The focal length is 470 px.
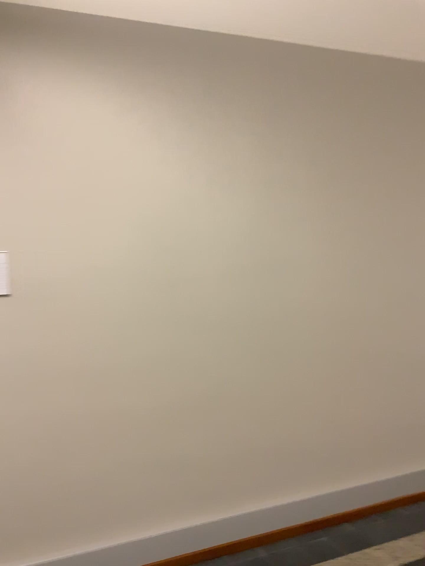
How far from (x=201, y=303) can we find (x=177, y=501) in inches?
43.8

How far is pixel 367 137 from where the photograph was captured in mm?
3176

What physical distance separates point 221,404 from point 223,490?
0.50 meters

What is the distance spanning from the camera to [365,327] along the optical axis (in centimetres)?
312

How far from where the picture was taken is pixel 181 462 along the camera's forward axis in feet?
8.64

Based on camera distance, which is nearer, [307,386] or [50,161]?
[50,161]

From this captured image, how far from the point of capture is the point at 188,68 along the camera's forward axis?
2.72 m

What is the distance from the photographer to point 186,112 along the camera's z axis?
8.88 feet

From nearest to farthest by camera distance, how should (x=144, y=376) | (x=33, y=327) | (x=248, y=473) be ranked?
(x=33, y=327) → (x=144, y=376) → (x=248, y=473)

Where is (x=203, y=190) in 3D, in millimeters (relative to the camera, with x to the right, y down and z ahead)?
(-46, -504, 2730)

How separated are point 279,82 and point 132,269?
1.50 m

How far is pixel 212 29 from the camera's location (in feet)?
9.11

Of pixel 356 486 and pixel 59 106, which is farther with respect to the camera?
pixel 356 486

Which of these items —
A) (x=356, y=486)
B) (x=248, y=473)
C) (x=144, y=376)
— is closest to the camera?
(x=144, y=376)

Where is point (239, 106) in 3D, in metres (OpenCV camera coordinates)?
(0.17, -1.03, 2.83)

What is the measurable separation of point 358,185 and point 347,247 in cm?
43

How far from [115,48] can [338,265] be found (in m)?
1.85

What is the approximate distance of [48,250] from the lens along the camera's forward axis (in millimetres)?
2398

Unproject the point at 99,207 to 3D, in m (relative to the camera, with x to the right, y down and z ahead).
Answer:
(-0.60, -0.37, 2.51)

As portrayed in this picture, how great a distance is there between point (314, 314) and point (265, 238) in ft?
1.89

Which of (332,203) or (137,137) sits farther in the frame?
(332,203)

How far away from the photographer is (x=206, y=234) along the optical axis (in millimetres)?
2725

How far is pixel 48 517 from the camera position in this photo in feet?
7.77
